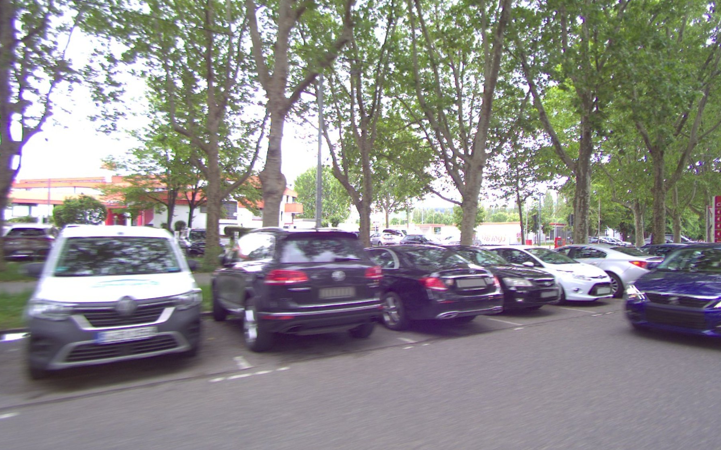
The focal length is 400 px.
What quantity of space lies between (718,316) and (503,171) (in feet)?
86.4

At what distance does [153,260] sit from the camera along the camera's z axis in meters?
6.62

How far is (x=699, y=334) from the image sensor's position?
6.13 m

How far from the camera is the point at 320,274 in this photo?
525 centimetres

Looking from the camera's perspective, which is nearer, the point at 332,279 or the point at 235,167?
the point at 332,279

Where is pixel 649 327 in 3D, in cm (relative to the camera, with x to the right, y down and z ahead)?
(486, 166, 664)

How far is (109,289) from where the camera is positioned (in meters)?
4.27

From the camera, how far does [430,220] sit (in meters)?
62.9

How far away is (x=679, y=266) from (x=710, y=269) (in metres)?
0.45

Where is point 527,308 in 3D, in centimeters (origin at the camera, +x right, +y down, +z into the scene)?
(364, 175, 860)

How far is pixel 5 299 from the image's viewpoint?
8640 millimetres

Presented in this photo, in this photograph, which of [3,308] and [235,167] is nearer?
[3,308]

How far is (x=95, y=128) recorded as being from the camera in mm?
21135

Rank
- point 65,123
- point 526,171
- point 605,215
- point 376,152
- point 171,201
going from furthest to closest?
point 605,215, point 171,201, point 526,171, point 376,152, point 65,123

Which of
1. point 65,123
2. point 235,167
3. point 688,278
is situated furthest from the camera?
point 235,167

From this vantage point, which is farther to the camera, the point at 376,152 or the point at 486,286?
the point at 376,152

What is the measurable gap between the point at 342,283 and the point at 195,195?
1639 inches

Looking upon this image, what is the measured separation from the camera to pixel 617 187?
4333cm

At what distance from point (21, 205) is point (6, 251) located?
4066 cm

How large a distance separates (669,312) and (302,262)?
5.82 m

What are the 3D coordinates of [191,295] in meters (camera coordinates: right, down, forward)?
(-2.14, 0.86, 5.03)

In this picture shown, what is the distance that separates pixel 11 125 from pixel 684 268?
742 inches

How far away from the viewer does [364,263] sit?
18.0ft
